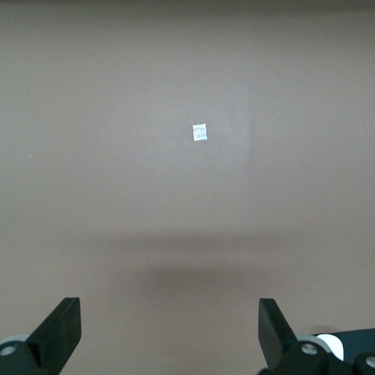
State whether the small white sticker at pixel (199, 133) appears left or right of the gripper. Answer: It's right for the small white sticker at pixel (199, 133).
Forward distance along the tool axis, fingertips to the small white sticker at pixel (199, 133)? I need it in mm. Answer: That'd be 411mm.
